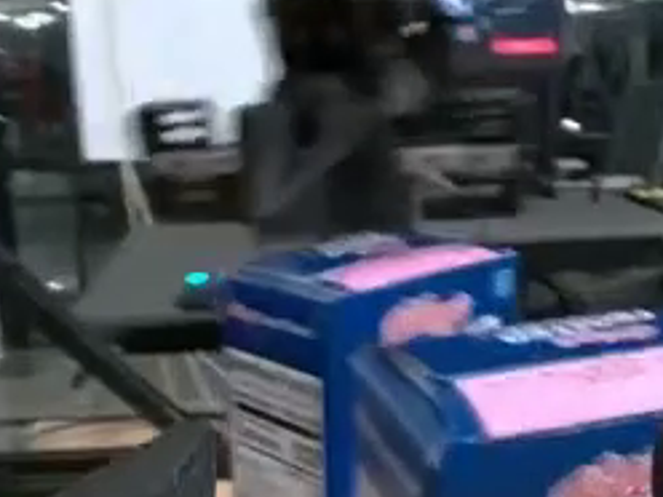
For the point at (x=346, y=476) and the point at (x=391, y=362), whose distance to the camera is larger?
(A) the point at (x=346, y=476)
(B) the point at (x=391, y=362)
A

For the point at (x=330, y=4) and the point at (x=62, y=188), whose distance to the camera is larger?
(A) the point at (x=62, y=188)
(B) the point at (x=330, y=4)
A

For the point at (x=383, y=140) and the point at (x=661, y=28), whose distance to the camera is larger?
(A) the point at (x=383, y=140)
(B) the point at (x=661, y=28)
B

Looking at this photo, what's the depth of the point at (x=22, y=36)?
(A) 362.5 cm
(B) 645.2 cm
A

